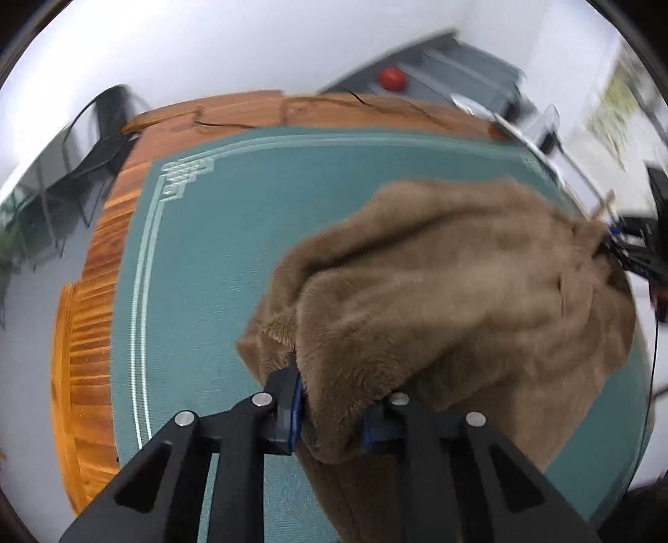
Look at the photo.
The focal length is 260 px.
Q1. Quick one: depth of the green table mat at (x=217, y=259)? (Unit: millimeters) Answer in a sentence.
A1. The green table mat at (x=217, y=259) has a depth from the camera of 208mm.

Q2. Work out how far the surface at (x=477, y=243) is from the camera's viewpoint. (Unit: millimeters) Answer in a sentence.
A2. From the lens, the surface at (x=477, y=243) is about 201mm away.

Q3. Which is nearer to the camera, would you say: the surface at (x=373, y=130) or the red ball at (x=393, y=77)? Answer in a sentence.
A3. In the comparison between the surface at (x=373, y=130) and the red ball at (x=393, y=77), the closer to the camera is the surface at (x=373, y=130).

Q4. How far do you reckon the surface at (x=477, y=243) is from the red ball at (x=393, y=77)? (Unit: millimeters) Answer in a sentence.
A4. The real-world distance between the surface at (x=477, y=243) and the red ball at (x=393, y=77) is approximately 1786mm.

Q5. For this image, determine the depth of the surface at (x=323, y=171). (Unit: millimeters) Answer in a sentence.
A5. The z-distance from the camera to the surface at (x=323, y=171) is 274mm.

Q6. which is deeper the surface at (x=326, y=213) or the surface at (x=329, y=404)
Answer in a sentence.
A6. Seen from the camera, of the surface at (x=326, y=213) and the surface at (x=329, y=404) the further one is the surface at (x=326, y=213).

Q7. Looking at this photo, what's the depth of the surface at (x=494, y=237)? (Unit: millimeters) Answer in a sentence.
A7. Looking through the camera, the surface at (x=494, y=237) is about 208mm away.

